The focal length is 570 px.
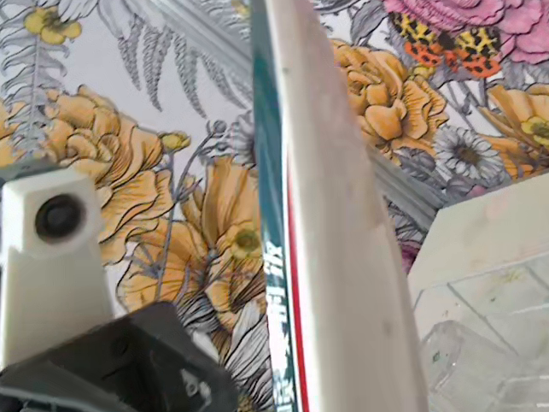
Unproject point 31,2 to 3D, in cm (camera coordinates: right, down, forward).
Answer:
(-34.4, -28.6, 93.3)

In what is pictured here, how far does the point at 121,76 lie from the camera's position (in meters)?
0.95

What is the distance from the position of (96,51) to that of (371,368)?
948mm

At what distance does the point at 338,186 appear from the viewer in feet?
0.26

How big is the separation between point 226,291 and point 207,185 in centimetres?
15.8

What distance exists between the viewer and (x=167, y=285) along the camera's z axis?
92.7 cm

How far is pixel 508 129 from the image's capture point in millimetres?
744

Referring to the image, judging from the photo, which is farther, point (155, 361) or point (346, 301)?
point (155, 361)

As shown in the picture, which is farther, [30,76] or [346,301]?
[30,76]

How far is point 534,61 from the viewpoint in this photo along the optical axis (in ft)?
2.01

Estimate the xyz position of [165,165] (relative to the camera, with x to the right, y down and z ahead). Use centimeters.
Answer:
(-15.6, -6.2, 95.1)

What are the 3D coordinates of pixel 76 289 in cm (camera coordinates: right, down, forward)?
(-8.6, 3.4, 30.2)

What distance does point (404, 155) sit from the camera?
97.6 centimetres

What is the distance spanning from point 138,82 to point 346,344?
0.93m

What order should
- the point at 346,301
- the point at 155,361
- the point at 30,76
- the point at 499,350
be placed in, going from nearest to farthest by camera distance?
the point at 346,301, the point at 155,361, the point at 499,350, the point at 30,76

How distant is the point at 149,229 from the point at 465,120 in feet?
1.62

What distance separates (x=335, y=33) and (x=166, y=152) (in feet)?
1.05

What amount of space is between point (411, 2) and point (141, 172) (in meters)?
0.48

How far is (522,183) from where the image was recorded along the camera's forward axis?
0.76 metres

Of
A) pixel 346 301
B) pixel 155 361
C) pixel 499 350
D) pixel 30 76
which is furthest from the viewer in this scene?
pixel 30 76

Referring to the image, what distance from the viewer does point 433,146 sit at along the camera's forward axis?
2.928 ft

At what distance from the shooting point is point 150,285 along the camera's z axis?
921mm
